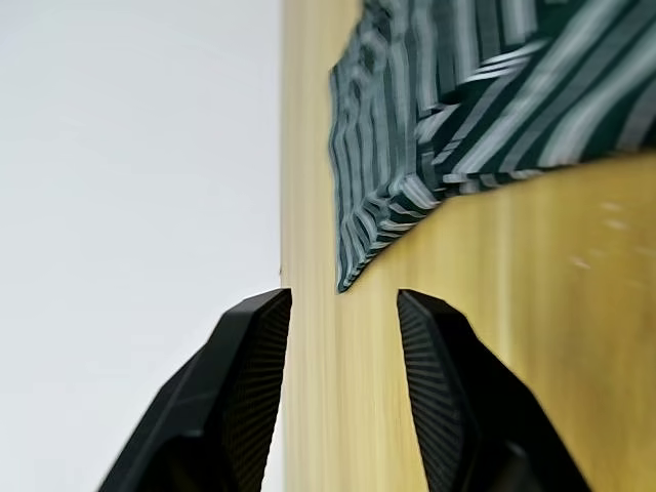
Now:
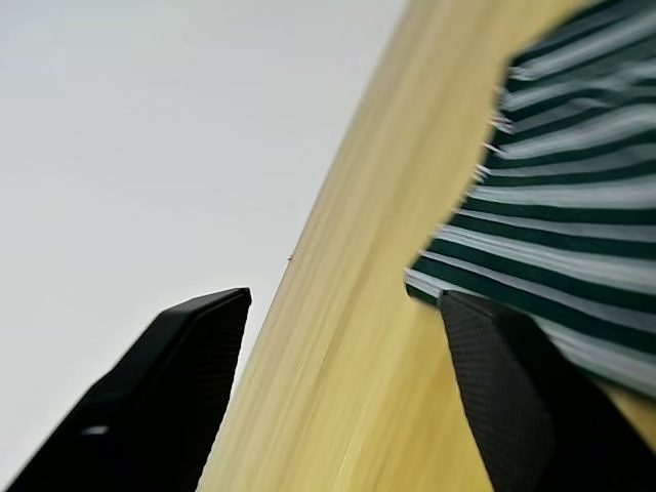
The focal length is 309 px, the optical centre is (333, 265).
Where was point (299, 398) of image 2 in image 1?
[330, 376]
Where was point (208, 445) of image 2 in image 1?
on the gripper
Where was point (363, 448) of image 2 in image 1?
[384, 384]
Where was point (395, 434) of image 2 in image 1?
[400, 361]
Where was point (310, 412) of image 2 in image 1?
[341, 382]
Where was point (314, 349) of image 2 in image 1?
[326, 331]
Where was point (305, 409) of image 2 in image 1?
[338, 382]
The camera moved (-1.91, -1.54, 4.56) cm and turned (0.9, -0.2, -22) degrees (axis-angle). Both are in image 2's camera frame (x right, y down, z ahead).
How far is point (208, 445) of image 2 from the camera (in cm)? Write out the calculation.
In image 1: it moves with the camera, so can't triangulate
Depth ≈ 7.4 cm
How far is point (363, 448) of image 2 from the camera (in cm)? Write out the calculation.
In image 1: (384, 384)
Lens distortion: small
With the camera's turn undone = (384, 384) rotated by (-0.9, 0.2, 22) degrees = (336, 400)
Disparity in y = 400 - 448 = -48 px
Pixels from centre = 400 - 265 = 135 px
Depth = (focal length · move down - pixels from centre · move ahead) / disparity = (309 · (-1.54) - 135 · 4.56) / (-48) = (-475.86 - 615.6) / (-48) = -1091.46 / (-48) = 22.7 cm
